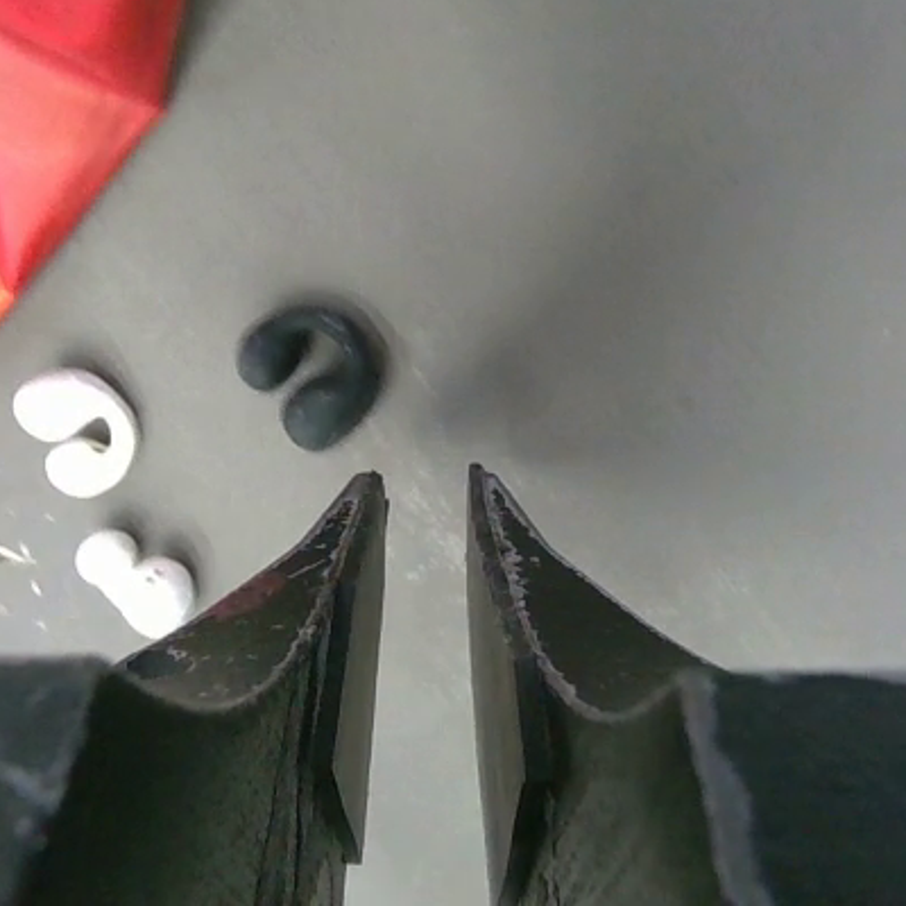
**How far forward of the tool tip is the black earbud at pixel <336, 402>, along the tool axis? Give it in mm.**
about 18 millimetres

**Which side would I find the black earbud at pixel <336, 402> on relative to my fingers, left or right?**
left

